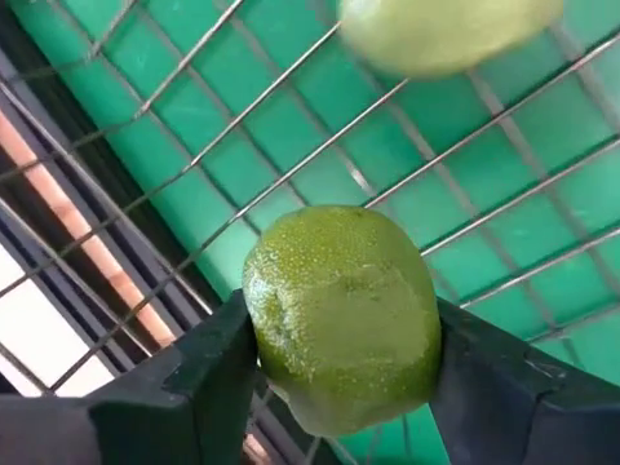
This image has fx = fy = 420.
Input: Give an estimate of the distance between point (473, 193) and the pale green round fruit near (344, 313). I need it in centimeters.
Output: 9.9 cm.
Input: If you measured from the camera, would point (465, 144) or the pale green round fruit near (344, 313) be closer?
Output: The pale green round fruit near (344, 313).
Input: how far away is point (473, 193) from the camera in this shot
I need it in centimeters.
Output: 15.8 cm.
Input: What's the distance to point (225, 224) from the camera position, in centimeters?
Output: 19.1 cm.
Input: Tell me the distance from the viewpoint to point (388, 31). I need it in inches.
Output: 4.0 in.
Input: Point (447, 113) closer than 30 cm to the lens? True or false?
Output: True.
